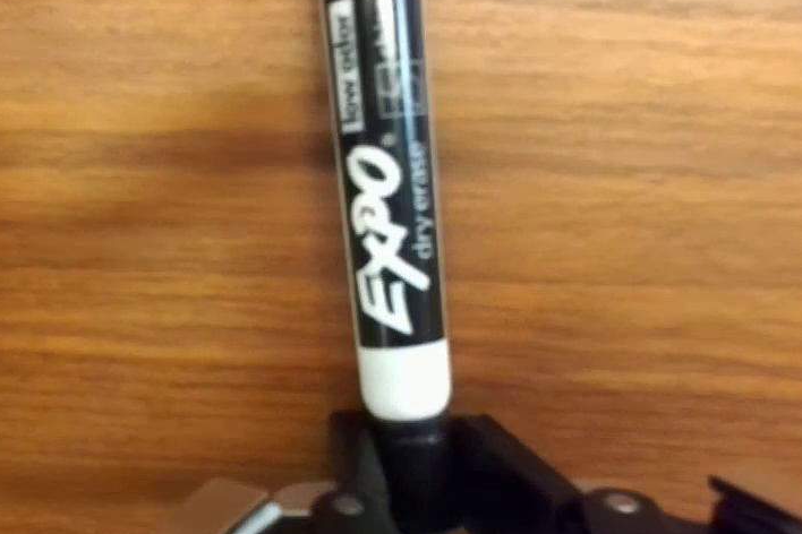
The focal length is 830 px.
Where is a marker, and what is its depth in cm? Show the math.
Pixel: (397, 325)
Edge pixels: (345, 236), (438, 228)
Size in the image = √((438 - 345)² + (236 - 228)²) = 93 px
True size ≈ 1.7 cm
Depth = focal length · true size / size in the image = 830 · 1.7 / 93 = 15.2 cm
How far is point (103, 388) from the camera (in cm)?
18.2
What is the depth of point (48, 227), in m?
0.175
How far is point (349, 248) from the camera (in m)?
0.157
